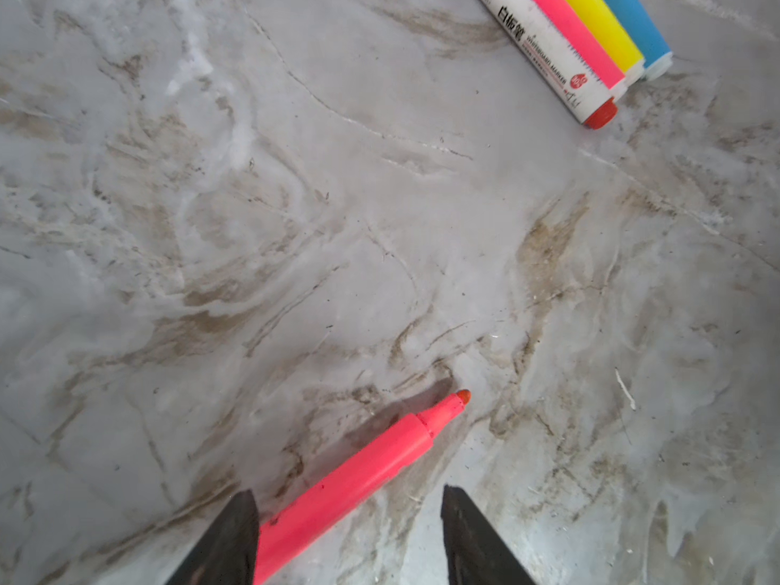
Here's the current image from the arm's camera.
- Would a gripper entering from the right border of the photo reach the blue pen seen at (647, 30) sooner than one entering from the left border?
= yes
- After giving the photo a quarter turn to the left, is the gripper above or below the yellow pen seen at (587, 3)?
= below
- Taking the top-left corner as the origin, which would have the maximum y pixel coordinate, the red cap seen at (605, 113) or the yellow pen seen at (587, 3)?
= the red cap
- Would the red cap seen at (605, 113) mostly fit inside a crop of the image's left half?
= no
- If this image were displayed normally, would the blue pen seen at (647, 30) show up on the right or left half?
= right
